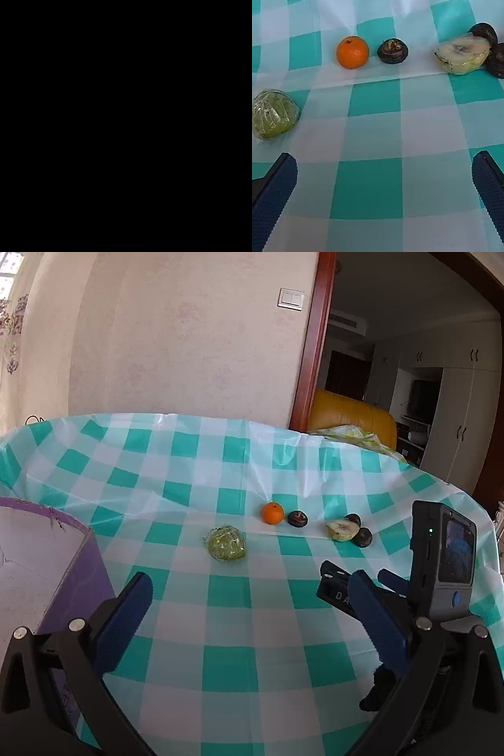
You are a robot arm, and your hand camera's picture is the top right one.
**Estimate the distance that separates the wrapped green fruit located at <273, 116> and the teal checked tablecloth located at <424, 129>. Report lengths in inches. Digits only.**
6.2

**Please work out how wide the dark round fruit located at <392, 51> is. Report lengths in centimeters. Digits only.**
4.0

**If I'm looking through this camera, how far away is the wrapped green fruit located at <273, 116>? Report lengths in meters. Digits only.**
0.241

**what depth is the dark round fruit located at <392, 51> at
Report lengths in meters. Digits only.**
0.309

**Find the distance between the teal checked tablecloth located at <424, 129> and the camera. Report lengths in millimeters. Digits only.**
226

